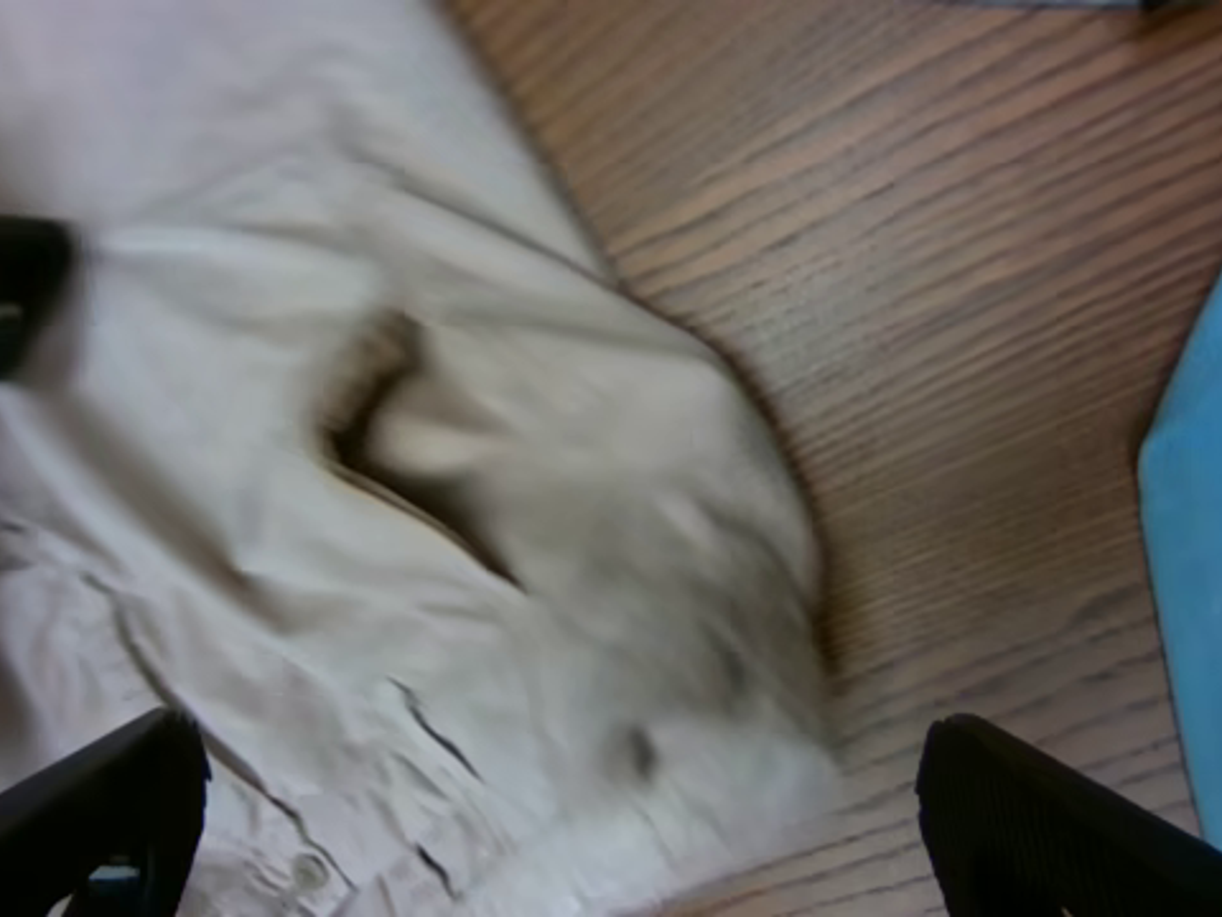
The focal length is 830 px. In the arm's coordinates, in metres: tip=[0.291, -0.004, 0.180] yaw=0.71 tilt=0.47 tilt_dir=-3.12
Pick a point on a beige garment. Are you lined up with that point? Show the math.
Beige garment: at (469, 627)
Spot straight below the gripper: (776, 492)
Error right in the picture ≈ -0.113 m
Error up in the picture ≈ -0.061 m
Picture right, in the arm's axes = (cos(yaw), sin(yaw)) = (cos(0.71), sin(0.71)) = (0.758, 0.652)
Picture up, in the arm's axes = (-sin(yaw), cos(yaw)) = (-0.652, 0.758)
Move = error right × picture right + error up × picture up = -0.113 × (0.758, 0.652) + (-0.061) × (-0.652, 0.758) = (-0.046, -0.120) m
New position = tip + move = (0.291, -0.004) + (-0.046, -0.120) = (0.245, -0.124) m
Distance to move = √((-0.046)² + (-0.120)²) = 0.129 m
Lined up (within 0.02 m)? 0.129 ≥ 0.02, so no
